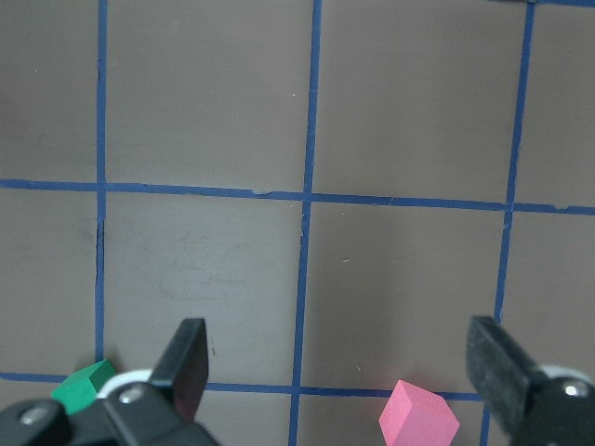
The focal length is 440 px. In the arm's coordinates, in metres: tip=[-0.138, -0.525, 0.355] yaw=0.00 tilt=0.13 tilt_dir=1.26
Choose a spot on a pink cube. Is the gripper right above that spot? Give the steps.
Pink cube: pixel (416, 418)
Going straight down, the gripper lands at: (310, 229)
Error right in the picture ≈ 0.110 m
Error up in the picture ≈ -0.202 m
Picture right, in the arm's axes = (cos(yaw), sin(yaw)) = (cos(0.00), sin(0.00)) = (1.000, 0.000)
Picture up, in the arm's axes = (-sin(yaw), cos(yaw)) = (0.000, 1.000)
Move = error right × picture right + error up × picture up = 0.110 × (1.000, 0.000) + (-0.202) × (0.000, 1.000) = (0.110, -0.202) m
Goal = tip + move = (-0.138, -0.525) + (0.110, -0.202) = (-0.028, -0.727) m
Length of the move = √(0.110² + (-0.202)²) = 0.230 m
Lined up (within 0.02 m)? 0.230 ≥ 0.02, so no
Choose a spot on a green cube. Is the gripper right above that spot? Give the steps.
Green cube: pixel (79, 389)
Going straight down, the gripper lands at: (310, 229)
Error right in the picture ≈ -0.254 m
Error up in the picture ≈ -0.165 m
Picture right, in the arm's axes = (cos(yaw), sin(yaw)) = (cos(0.00), sin(0.00)) = (1.000, 0.000)
Picture up, in the arm's axes = (-sin(yaw), cos(yaw)) = (0.000, 1.000)
Move = error right × picture right + error up × picture up = -0.254 × (1.000, 0.000) + (-0.165) × (0.000, 1.000) = (-0.254, -0.165) m
Goal = tip + move = (-0.138, -0.525) + (-0.254, -0.165) = (-0.392, -0.690) m
Length of the move = √((-0.254)² + (-0.165)²) = 0.303 m
Lined up (within 0.02 m)? 0.303 ≥ 0.02, so no
